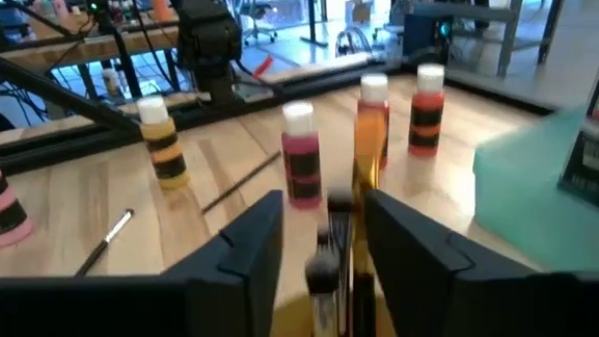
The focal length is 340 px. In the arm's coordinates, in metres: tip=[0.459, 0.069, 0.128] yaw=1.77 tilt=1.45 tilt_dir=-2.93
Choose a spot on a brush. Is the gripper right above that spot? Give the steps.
Brush: at (323, 273)
Where the gripper would land: (333, 220)
Offset right in the picture ≈ -0.005 m
Offset up in the picture ≈ -0.011 m
Picture right, in the arm's axes = (cos(yaw), sin(yaw)) = (cos(1.77), sin(1.77)) = (-0.198, 0.980)
Picture up, in the arm's axes = (-sin(yaw), cos(yaw)) = (-0.980, -0.198)
Move = offset right × picture right + offset up × picture up = -0.005 × (-0.198, 0.980) + (-0.011) × (-0.980, -0.198) = (0.012, -0.003) m
Target = tip + move = (0.459, 0.069) + (0.012, -0.003) = (0.471, 0.066) m
Distance to move = √(0.012² + (-0.003)²) = 0.012 m
Lined up (within 0.02 m)? 0.012 < 0.02, so yes
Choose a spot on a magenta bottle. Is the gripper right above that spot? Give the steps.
Magenta bottle: at (299, 135)
Where the gripper would land: (333, 220)
Offset right in the picture ≈ -0.019 m
Offset up in the picture ≈ 0.176 m
Picture right, in the arm's axes = (cos(yaw), sin(yaw)) = (cos(1.77), sin(1.77)) = (-0.198, 0.980)
Picture up, in the arm's axes = (-sin(yaw), cos(yaw)) = (-0.980, -0.198)
Move = offset right × picture right + offset up × picture up = -0.019 × (-0.198, 0.980) + 0.176 × (-0.980, -0.198) = (-0.169, -0.053) m
Target = tip + move = (0.459, 0.069) + (-0.169, -0.053) = (0.290, 0.016) m
Distance to move = √((-0.169)² + (-0.053)²) = 0.177 m
Lined up (within 0.02 m)? 0.177 ≥ 0.02, so no
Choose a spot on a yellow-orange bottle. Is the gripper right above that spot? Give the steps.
Yellow-orange bottle: at (159, 130)
Where the gripper would land: (333, 220)
Offset right in the picture ≈ -0.163 m
Offset up in the picture ≈ 0.225 m
Picture right, in the arm's axes = (cos(yaw), sin(yaw)) = (cos(1.77), sin(1.77)) = (-0.198, 0.980)
Picture up, in the arm's axes = (-sin(yaw), cos(yaw)) = (-0.980, -0.198)
Move = offset right × picture right + offset up × picture up = -0.163 × (-0.198, 0.980) + 0.225 × (-0.980, -0.198) = (-0.188, -0.204) m
Target = tip + move = (0.459, 0.069) + (-0.188, -0.204) = (0.271, -0.135) m
Distance to move = √((-0.188)² + (-0.204)²) = 0.277 m
Lined up (within 0.02 m)? 0.277 ≥ 0.02, so no
